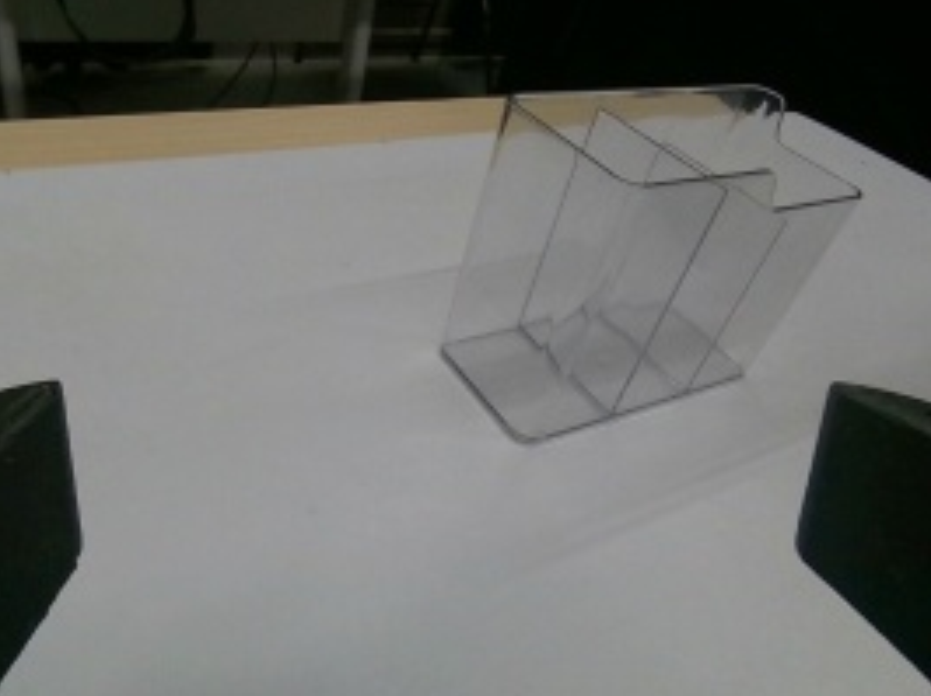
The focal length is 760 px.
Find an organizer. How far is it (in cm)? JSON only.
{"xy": [659, 222], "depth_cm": 21.5}
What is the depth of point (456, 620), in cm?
21.2
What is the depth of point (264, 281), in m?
0.316
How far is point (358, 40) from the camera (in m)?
1.677
